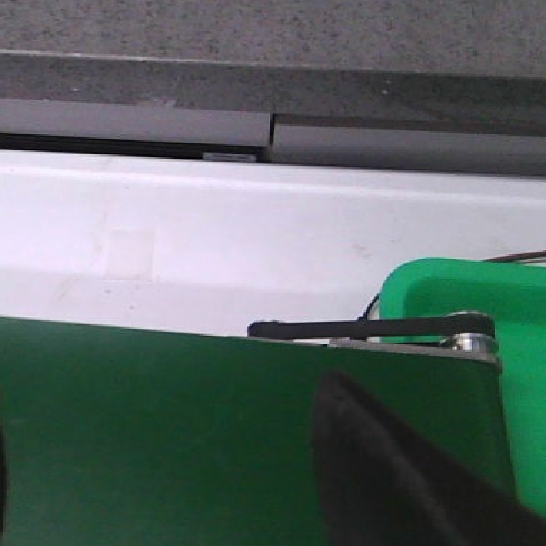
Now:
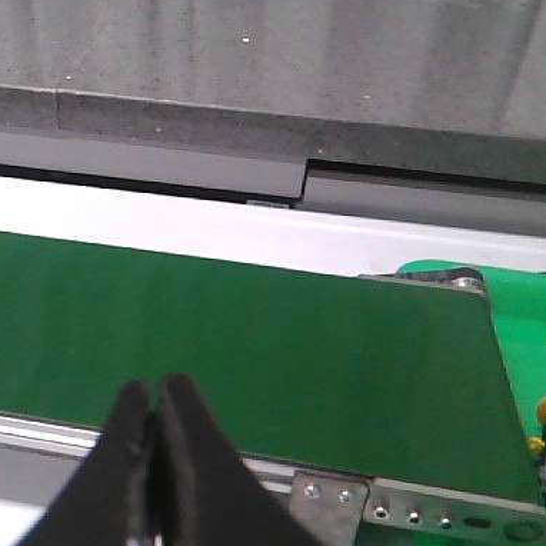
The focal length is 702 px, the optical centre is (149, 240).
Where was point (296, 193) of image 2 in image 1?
[264, 142]
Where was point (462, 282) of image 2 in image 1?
[466, 340]
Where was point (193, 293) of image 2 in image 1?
[111, 394]
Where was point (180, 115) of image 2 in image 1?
[99, 71]
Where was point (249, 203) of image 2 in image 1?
[205, 158]
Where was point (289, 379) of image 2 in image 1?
[231, 542]
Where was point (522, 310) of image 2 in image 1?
[542, 318]
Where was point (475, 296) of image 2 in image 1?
[482, 365]
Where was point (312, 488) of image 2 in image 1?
out of view
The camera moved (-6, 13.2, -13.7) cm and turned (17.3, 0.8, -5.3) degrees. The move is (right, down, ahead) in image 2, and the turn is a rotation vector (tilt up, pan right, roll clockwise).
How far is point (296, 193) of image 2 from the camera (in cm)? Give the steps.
Same point in image 1: (264, 142)
Lens distortion: small
Corrected for the turn = (264, 142) rotated by (-17.3, -0.8, 5.3) degrees = (253, 366)
Parallax in y = 366 - 193 = 173 px
Pixels from centre = 366 - 240 = 126 px
Depth = (focal length · move down - pixels from centre · move ahead) / parallax = (702 · 13.2 - 126 · (-13.7)) / 173 = (9266.4 - (-1726.2)) / 173 = 10992.6 / 173 = 63.5 cm
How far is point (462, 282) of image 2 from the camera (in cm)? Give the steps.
Same point in image 1: (466, 340)
Lens distortion: small
Corrected for the turn = (466, 340) rotated by (-17.3, -0.8, 5.3) degrees = (464, 605)
Parallax in y = 605 - 282 = 323 px
Pixels from centre = 605 - 240 = 365 px
Depth = (focal length · move down - pixels from centre · move ahead) / parallax = (702 · 13.2 - 365 · (-13.7)) / 323 = (9266.4 - (-5000.5)) / 323 = 14266.9 / 323 = 44.2 cm
